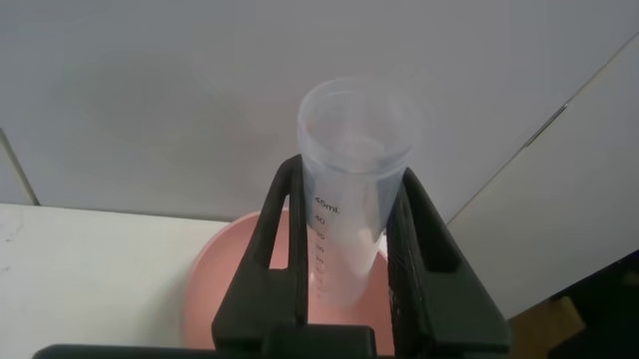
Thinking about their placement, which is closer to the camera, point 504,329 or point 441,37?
point 504,329

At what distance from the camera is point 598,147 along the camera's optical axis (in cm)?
30.7

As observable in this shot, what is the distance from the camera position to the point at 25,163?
22.8cm

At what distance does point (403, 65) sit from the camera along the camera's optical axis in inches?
8.43

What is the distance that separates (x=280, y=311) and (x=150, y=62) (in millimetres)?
180

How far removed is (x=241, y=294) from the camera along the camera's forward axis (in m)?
0.071

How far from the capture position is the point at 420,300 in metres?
0.069

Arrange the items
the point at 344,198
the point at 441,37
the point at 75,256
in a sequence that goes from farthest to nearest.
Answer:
the point at 75,256, the point at 441,37, the point at 344,198

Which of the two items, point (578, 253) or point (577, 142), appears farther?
point (578, 253)

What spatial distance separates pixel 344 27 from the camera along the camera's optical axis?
19.1cm

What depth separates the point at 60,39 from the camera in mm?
172

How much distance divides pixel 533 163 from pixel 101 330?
1.274ft

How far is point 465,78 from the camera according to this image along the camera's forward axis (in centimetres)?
22.8

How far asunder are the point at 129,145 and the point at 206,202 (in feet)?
0.263

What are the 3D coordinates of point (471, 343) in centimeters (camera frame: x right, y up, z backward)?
(3.0, -3.1, -6.3)

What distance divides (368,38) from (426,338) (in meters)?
0.179

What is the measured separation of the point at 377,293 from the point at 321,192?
16.9 cm

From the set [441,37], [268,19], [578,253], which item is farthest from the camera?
[578,253]

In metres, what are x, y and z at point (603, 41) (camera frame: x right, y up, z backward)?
(0.198, 0.098, -0.222)

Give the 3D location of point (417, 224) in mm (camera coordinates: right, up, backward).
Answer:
(28, -12, -90)

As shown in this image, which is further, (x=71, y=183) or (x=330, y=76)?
(x=71, y=183)

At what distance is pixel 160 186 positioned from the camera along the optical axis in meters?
0.263

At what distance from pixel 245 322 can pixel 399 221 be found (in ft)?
0.162
